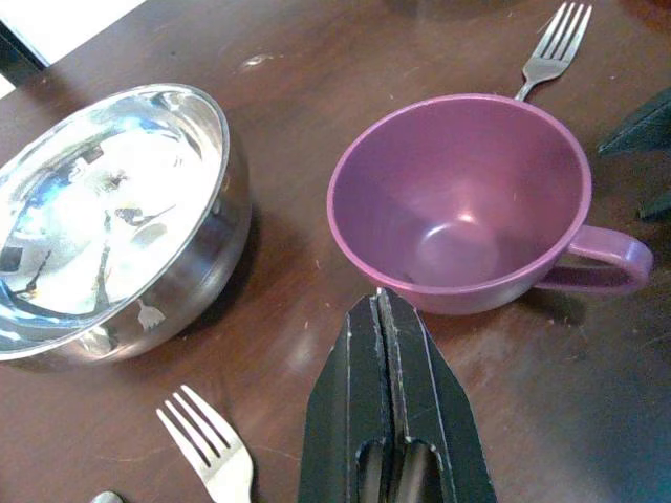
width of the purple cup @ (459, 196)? ~9.9cm
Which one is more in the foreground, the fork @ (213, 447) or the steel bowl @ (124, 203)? the fork
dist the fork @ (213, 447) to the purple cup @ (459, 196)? ~17.9cm
